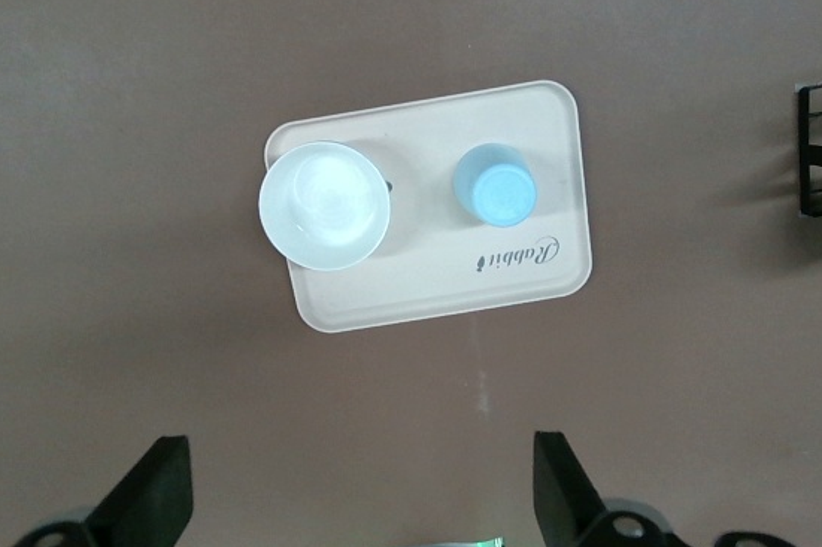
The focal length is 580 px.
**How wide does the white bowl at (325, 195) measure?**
120 mm or so.

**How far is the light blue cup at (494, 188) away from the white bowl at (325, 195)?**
Estimated: 168 mm.

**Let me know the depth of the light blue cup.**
494 mm or so.

